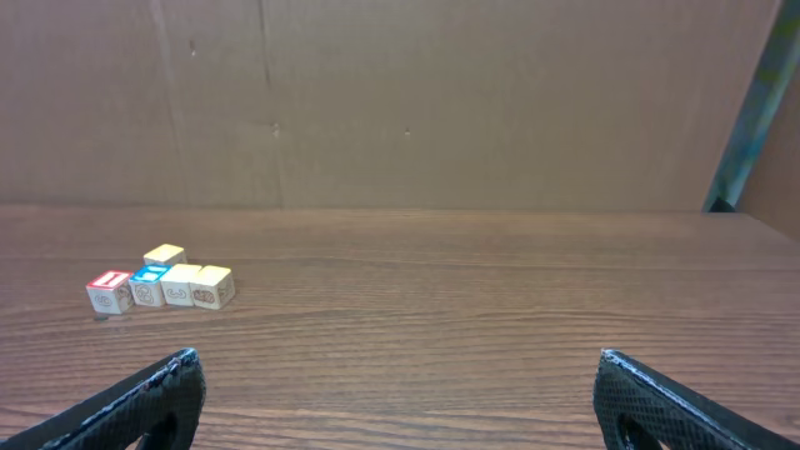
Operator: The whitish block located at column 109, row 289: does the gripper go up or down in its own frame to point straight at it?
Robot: Down.
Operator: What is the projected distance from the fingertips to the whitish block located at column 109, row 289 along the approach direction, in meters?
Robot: About 0.25m.
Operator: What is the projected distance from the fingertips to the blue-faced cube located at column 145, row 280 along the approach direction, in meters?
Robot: About 0.27m.
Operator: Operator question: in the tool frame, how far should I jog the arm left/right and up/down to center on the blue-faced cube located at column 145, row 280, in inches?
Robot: Left by 10in, down by 6in.
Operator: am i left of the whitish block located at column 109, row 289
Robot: Nope.
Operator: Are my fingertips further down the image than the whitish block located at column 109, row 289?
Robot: Yep.
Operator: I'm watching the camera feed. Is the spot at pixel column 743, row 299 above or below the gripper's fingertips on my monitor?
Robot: Above.
